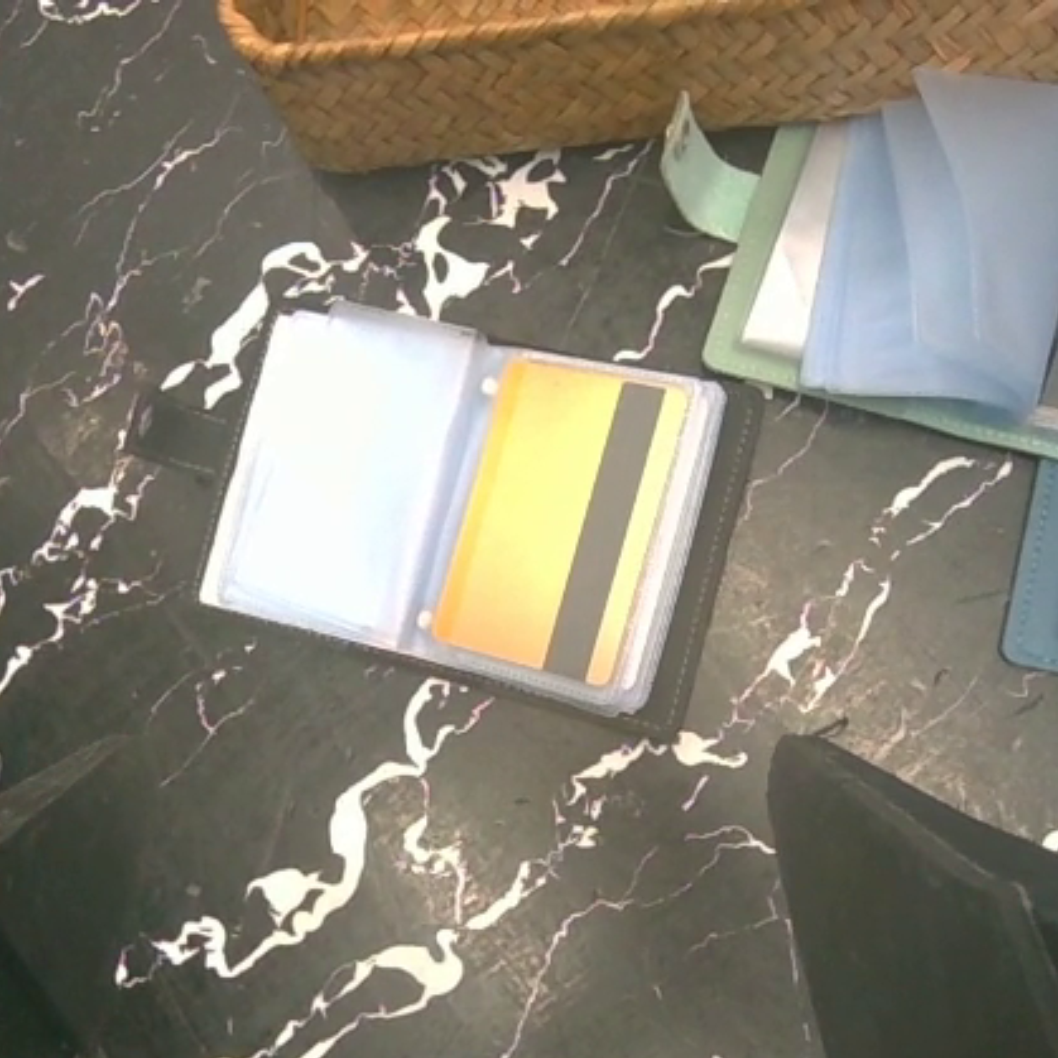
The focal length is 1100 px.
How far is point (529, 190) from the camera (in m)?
0.340
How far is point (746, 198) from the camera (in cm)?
32.3
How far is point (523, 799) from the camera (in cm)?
31.9
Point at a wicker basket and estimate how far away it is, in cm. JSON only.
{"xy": [407, 82], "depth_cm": 29.7}
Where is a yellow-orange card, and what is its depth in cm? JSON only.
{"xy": [541, 579], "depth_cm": 31.1}
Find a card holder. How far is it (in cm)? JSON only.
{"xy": [468, 478], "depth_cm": 32.4}
